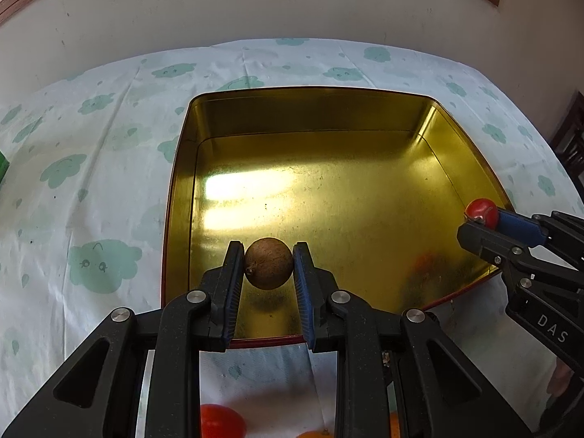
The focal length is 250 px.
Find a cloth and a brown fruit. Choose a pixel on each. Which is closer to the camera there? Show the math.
Cloth: at (72, 238), depth ≈ 15.5 cm
Brown fruit: at (269, 260), depth ≈ 10.9 cm
Compare the depths: 10.9 < 15.5
Closer to the camera: brown fruit
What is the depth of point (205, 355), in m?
0.12
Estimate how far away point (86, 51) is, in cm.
42.0
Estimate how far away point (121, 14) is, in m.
0.38
